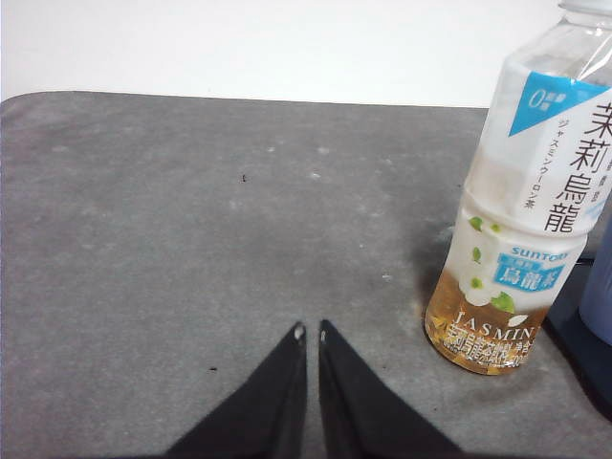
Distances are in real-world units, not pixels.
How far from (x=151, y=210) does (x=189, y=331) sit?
160 mm

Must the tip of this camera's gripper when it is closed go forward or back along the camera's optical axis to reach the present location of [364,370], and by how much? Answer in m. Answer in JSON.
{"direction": "back", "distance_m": 0.031}

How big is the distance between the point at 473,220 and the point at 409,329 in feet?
0.364

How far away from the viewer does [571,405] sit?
0.249 m

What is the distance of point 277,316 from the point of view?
0.968 ft

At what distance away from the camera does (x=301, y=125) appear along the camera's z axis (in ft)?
1.988

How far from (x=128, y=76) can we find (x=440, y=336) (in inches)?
24.09

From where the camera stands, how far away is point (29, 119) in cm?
57.4

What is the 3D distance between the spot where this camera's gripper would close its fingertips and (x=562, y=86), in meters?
0.133

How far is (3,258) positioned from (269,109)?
0.418 metres

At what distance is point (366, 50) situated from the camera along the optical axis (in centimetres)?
65.9

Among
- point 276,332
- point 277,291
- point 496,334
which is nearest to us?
point 496,334

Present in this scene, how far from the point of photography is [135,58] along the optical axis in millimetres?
649

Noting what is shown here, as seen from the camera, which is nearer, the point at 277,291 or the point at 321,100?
the point at 277,291

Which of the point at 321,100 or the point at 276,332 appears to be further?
the point at 321,100

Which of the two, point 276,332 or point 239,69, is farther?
point 239,69

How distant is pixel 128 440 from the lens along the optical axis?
21.8 cm

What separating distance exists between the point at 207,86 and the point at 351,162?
0.984ft

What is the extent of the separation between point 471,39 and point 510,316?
565mm

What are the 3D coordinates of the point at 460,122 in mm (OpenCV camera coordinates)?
(220, -161, 652)

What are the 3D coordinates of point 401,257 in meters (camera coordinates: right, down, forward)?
(0.073, 0.023, 0.359)

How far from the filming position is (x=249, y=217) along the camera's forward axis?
397 mm

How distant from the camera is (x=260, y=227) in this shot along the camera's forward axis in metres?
0.386

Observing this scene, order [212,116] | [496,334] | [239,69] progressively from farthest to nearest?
1. [239,69]
2. [212,116]
3. [496,334]

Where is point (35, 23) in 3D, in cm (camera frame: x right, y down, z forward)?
(-39.6, -29.6, 61.8)

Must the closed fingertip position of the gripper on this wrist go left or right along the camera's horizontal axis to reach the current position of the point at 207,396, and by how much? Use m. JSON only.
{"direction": "left", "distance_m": 0.060}

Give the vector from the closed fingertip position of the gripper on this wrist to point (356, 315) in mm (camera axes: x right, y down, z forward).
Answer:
(29, 29, 177)
